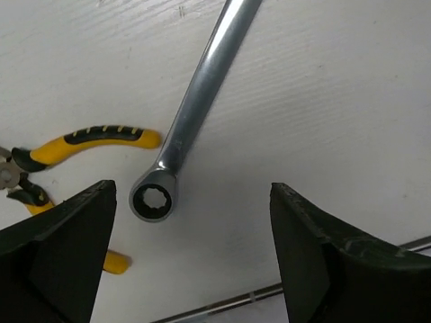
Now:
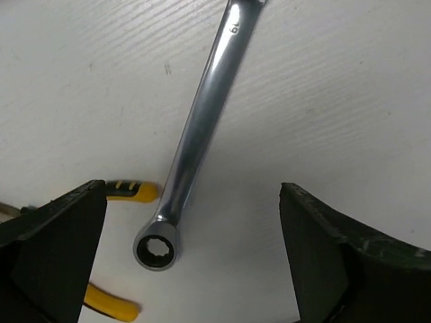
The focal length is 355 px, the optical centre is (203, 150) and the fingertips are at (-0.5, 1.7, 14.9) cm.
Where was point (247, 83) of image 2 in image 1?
[261, 33]
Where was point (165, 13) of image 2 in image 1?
out of view
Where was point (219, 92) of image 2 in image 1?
[233, 40]
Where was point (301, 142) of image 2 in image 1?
[307, 99]
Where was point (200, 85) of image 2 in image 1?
[213, 31]
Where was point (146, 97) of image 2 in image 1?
[156, 39]
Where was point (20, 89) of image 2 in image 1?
[21, 19]
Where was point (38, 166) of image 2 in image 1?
[34, 106]
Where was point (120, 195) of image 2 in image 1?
[121, 139]
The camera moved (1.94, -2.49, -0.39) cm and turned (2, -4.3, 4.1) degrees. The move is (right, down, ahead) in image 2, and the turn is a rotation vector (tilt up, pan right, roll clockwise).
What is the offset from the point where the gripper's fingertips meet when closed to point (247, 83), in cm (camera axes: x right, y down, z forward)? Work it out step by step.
Match in image 1: (261, 33)
Lens distortion: small
Corrected for the turn = (261, 33) rotated by (-2, 4.3, -4.1) degrees = (280, 40)
Disparity in y = 40 - 83 = -43 px
Pixels from centre = 40 - 150 = -110 px
Depth = (focal length * move down - pixels from centre * move ahead) / disparity = (355 * (-2.49) - (-110) * (-0.39)) / (-43) = (-883.95 - 42.9) / (-43) = -926.85 / (-43) = 21.6 cm
Right of the camera = (x - centre x) * depth / focal length = (247 - 203) * 21.6 / 355 = 2.7 cm
Down from the camera = (y - centre y) * depth / focal length = (83 - 150) * 21.6 / 355 = -4.1 cm
From the fingertips = (right, down, depth) - fingertips = (2.7, -4.1, 21.6) - (-0.5, 1.7, 14.9) = (3.2, -5.8, 6.7) cm
Is that point where the fingertips would close? no
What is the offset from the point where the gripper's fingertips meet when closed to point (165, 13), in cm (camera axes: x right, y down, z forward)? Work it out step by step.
Match in image 1: out of view, so can't triangulate
Depth ~ 20.9 cm
Right of the camera = (x - centre x) * depth / focal length = (165 - 203) * 20.9 / 355 = -2.2 cm
Down from the camera = (y - centre y) * depth / focal length = (13 - 150) * 20.9 / 355 = -8.1 cm
From the fingertips = (right, down, depth) - fingertips = (-2.2, -8.1, 20.9) - (-0.5, 1.7, 14.9) = (-1.7, -9.8, 6.0) cm
Is that point where the fingertips would close? no
